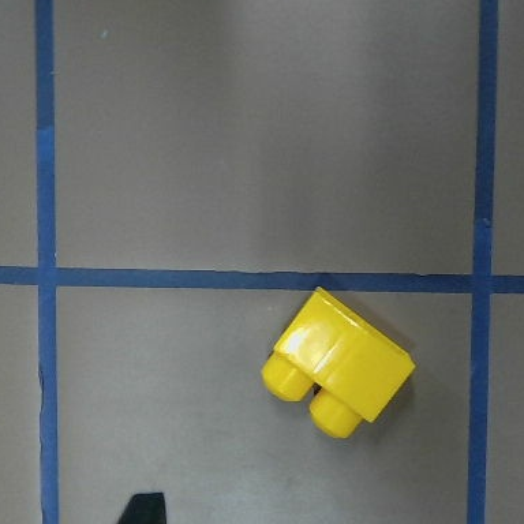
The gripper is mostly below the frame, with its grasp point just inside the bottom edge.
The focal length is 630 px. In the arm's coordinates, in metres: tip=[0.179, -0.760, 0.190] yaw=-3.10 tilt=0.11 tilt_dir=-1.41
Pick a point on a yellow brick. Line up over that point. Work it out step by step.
Yellow brick: at (339, 366)
Going straight down, the gripper lands at: (346, 387)
Error right in the image ~ -0.004 m
Error up in the image ~ 0.011 m
Image right, in the arm's axes = (cos(yaw), sin(yaw)) = (cos(-3.10), sin(-3.10)) = (-0.999, -0.042)
Image up, in the arm's axes = (-sin(yaw), cos(yaw)) = (0.042, -0.999)
Move = error right * image right + error up * image up = -0.004 * (-0.999, -0.042) + 0.011 * (0.042, -0.999) = (0.004, -0.011) m
New position = tip + move = (0.179, -0.760) + (0.004, -0.011) = (0.183, -0.771) m
Distance to move = sqrt(0.004**2 + (-0.011)**2) = 0.012 m
Lined up before moving (within 0.02 m)? 0.012 < 0.02, so yes
